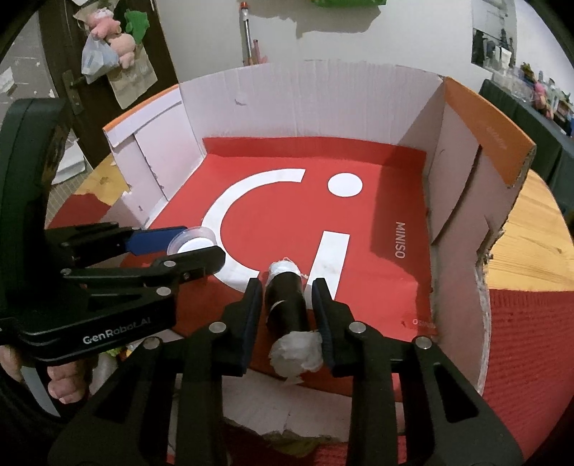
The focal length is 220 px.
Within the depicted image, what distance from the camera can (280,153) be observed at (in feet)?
0.77

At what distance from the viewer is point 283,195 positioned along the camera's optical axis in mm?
202

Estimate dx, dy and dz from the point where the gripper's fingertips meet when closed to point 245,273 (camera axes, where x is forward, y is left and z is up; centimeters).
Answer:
(2.5, 2.9, 0.4)

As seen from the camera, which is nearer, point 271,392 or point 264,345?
point 271,392

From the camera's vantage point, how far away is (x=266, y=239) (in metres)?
0.17

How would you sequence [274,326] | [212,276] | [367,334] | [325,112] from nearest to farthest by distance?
1. [367,334]
2. [274,326]
3. [212,276]
4. [325,112]

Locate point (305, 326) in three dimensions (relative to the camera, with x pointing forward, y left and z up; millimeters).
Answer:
(91, -9, -43)

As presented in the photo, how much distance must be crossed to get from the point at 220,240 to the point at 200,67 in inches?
56.67

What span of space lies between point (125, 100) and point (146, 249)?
1.26 m

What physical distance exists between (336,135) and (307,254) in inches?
4.85

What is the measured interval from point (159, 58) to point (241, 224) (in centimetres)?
152.0

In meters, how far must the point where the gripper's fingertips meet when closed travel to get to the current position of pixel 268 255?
0.04

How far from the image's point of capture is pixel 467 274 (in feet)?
0.28

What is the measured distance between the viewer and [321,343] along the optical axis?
82mm

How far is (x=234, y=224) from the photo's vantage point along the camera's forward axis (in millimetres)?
188

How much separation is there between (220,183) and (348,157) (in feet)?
0.45

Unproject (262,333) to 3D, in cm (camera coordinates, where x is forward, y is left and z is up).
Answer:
(12.3, 1.4, -6.3)

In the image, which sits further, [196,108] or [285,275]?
[196,108]

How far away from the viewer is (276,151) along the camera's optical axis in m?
0.23

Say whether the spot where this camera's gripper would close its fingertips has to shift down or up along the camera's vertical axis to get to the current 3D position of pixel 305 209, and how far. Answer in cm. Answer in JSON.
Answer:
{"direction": "up", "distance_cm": 5.3}

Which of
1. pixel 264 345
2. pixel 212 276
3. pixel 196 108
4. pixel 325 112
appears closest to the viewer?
pixel 264 345

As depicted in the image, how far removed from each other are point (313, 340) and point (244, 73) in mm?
229

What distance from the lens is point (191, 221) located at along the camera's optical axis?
0.649 ft

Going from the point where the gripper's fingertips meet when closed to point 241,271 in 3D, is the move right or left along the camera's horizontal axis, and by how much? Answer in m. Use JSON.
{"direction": "left", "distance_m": 0.033}

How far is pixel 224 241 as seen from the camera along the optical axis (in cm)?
17.7

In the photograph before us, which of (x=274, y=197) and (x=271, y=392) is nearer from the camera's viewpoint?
(x=271, y=392)

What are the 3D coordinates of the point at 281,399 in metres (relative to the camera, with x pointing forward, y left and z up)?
(0.091, 0.002, -0.090)
